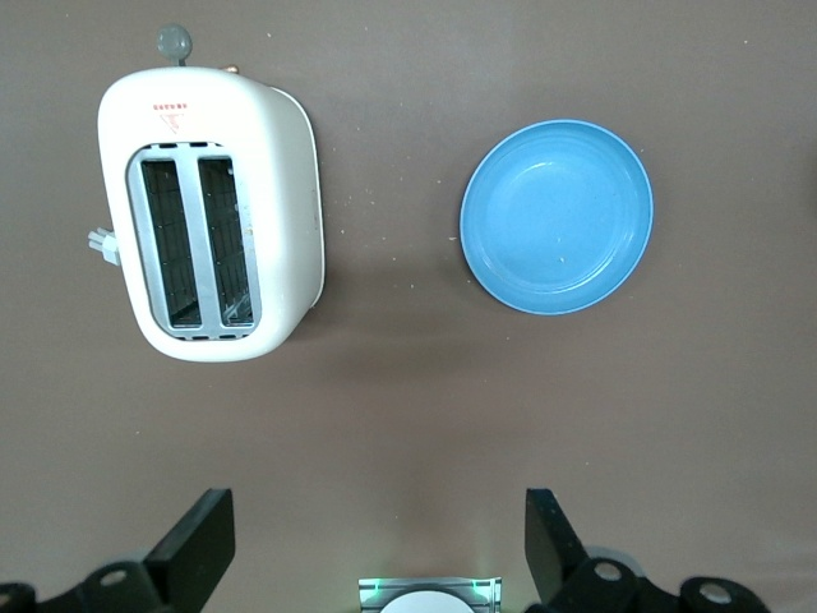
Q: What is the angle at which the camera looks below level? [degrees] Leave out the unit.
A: 73
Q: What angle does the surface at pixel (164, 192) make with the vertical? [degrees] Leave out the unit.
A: 15
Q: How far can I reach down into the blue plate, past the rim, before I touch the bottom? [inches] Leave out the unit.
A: 0.7
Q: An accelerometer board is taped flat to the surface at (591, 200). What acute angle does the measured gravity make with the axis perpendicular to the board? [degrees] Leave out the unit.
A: 2
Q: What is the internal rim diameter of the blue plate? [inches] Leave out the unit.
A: 7.4
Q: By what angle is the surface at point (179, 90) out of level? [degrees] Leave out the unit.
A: 14
